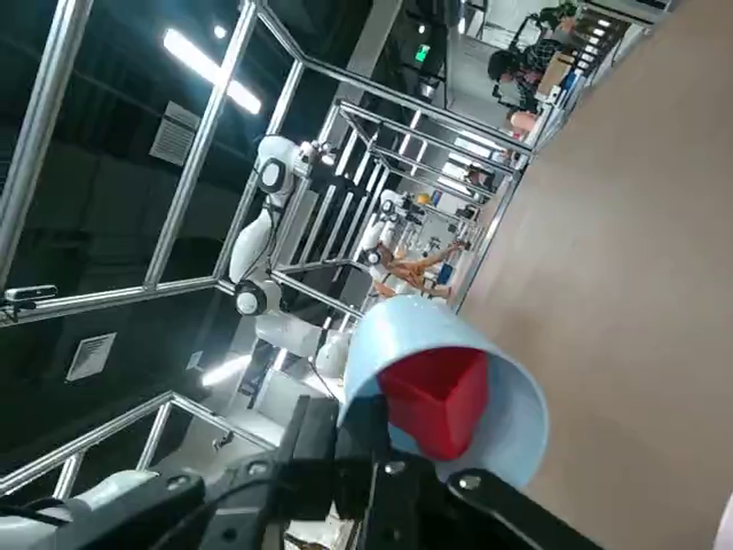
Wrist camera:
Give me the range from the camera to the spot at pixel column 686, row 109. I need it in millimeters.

Approx. 472 millimeters.

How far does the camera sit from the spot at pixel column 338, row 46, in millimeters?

Approx. 5621 millimeters.

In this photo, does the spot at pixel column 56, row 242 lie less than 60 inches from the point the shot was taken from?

No.

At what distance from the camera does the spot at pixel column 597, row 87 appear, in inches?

Approx. 42.5 inches.

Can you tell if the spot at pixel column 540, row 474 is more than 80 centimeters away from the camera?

No.

